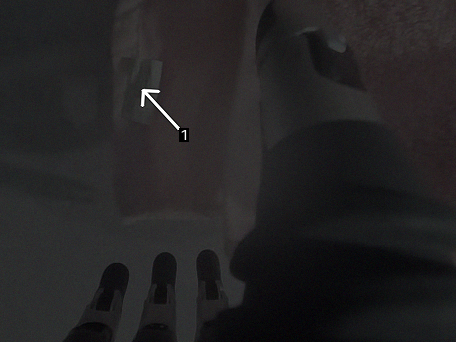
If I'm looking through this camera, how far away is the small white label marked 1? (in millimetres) 178 mm
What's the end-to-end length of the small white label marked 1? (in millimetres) 38 mm
